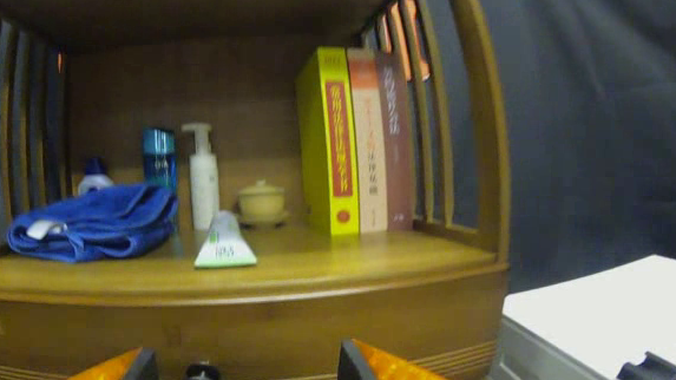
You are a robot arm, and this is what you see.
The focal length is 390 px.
The spot at 551,223 sits 114cm from the camera.
Between the spot at 529,139 and the spot at 360,63, the distance is 86cm.
From where the picture was taken, the spot at 211,143 is about 61cm away.
Comparing the spot at 465,371 with the spot at 207,287, the object at greater depth is the spot at 465,371.
As the crow flies, the spot at 465,371 to the spot at 211,143 is 52cm.
The z-distance from the camera to the spot at 45,243 is 32cm.
The Euclidean distance from the spot at 45,243 to the spot at 207,287 measures 22cm.
The spot at 529,139 sits 113cm from the camera.
